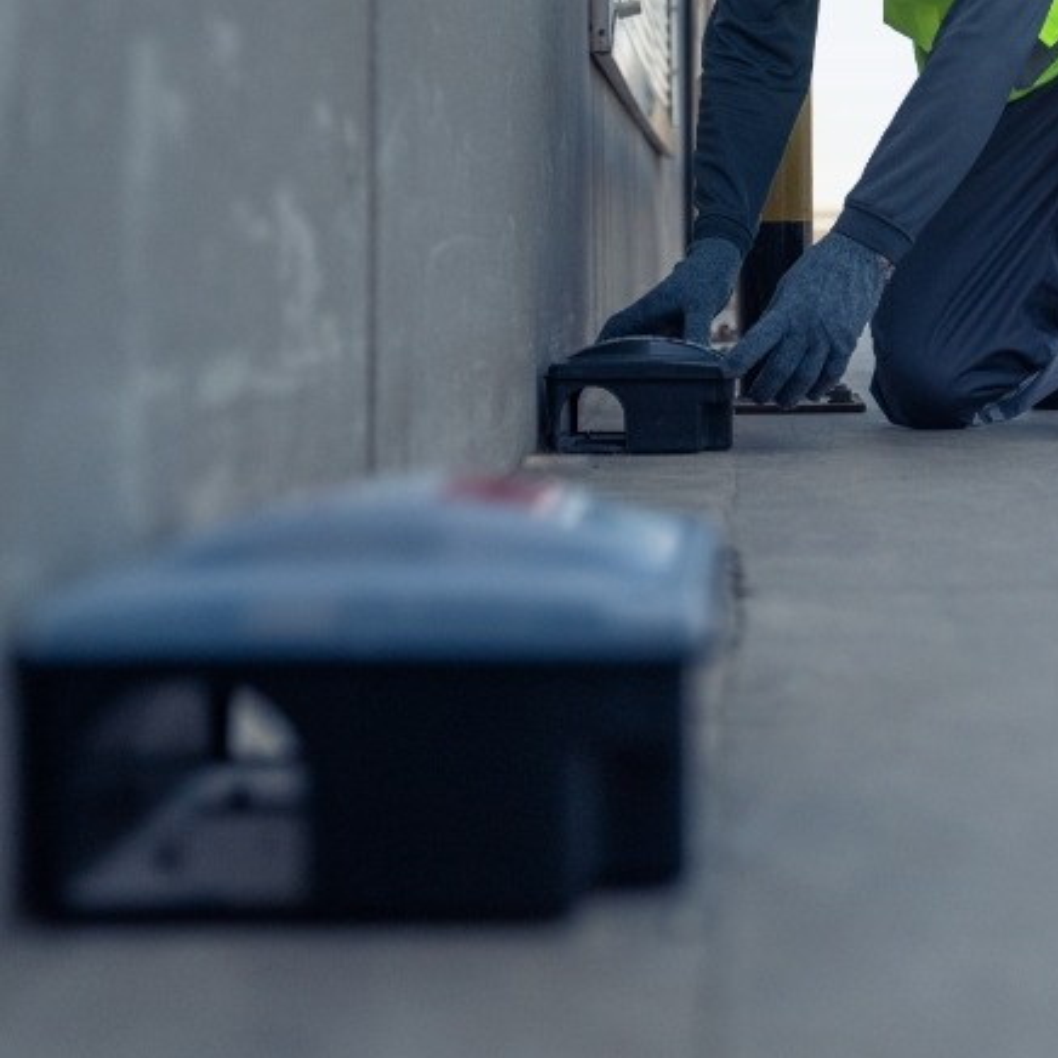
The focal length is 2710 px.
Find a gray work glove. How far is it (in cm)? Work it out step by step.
Position in the image: (811, 323)
Opposite edges: (755, 401), (867, 248)
Apparent size = sqrt((867 - 755)**2 + (401 - 248)**2) = 190 px
Real size ~ 18.1 cm
Distance from the camera = focal length * real size / apparent size = 2710 * 18.1 / 190 = 258.2 cm
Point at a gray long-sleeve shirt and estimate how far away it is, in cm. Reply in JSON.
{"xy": [971, 35], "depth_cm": 269.0}
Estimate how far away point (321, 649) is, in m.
1.49
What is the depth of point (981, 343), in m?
3.03
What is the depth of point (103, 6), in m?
1.56
